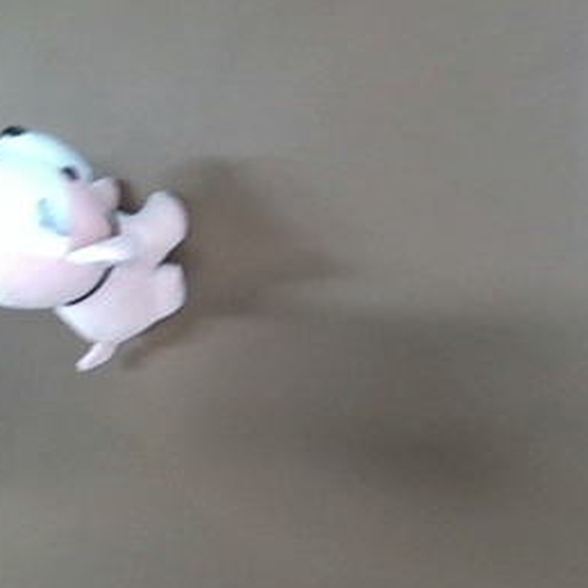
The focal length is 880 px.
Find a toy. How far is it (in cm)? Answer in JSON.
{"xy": [32, 234], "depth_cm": 52.9}
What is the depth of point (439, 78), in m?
0.588
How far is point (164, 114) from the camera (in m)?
0.660
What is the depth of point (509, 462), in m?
0.619
